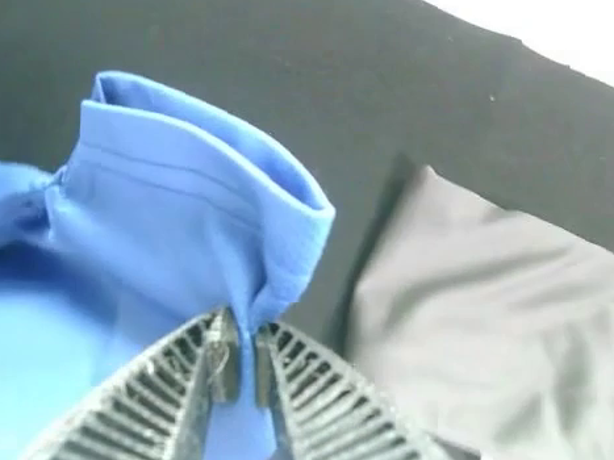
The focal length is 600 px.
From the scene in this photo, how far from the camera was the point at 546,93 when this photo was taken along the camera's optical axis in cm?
44.5

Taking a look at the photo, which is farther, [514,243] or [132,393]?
[514,243]

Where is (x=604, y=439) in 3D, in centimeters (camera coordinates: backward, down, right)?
(-35.0, 11.8, 16.6)

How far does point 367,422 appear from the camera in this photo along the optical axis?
96mm

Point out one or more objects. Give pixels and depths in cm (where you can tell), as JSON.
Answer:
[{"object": "blue shirt", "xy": [153, 228]}, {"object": "black table", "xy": [111, 17], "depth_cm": 39.4}, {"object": "folded grey shirt", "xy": [506, 331], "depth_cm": 36.2}]

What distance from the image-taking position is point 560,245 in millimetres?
382

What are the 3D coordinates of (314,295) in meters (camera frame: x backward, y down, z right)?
(-0.369, 0.040, 0.005)

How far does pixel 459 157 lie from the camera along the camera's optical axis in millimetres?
416

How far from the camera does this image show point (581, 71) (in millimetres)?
458

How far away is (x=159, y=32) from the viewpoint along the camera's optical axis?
1.308 feet

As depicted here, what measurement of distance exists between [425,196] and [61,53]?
25.1cm

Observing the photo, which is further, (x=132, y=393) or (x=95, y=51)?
(x=95, y=51)

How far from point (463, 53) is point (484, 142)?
7.1 cm

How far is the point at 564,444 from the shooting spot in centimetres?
34.1

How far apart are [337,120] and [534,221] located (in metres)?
0.140

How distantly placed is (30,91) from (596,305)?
14.77 inches

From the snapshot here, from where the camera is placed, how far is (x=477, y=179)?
41.3 centimetres
